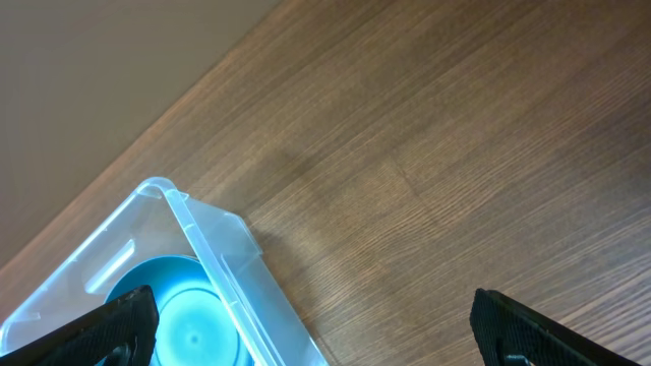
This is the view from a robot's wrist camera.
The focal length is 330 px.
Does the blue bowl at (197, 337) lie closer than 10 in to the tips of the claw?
no
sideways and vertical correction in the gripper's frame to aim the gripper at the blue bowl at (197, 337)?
5.7 in to the left, then 9.8 in down
